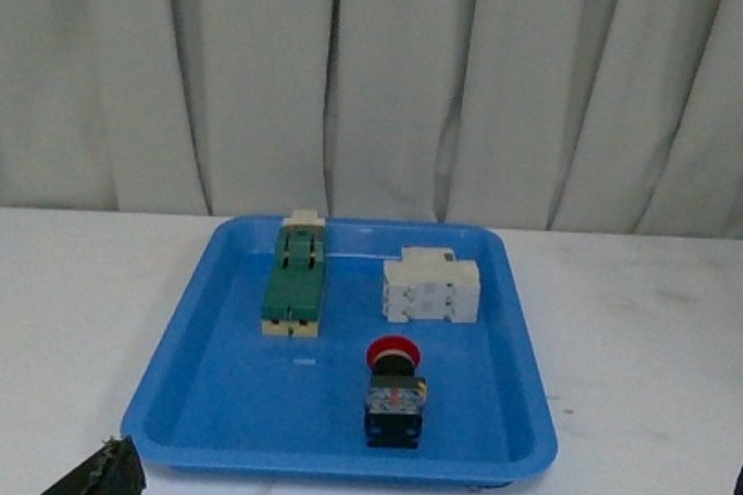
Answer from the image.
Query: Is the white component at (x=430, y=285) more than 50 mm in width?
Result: Yes
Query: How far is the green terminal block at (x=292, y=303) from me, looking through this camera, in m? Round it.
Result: 0.58 m
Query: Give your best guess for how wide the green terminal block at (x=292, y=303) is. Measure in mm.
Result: 43 mm
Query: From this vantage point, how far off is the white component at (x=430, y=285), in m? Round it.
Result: 0.59 m
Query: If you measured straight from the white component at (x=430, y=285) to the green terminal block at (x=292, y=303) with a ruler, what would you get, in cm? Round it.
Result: 11 cm
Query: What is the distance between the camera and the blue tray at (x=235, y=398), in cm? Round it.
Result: 52 cm
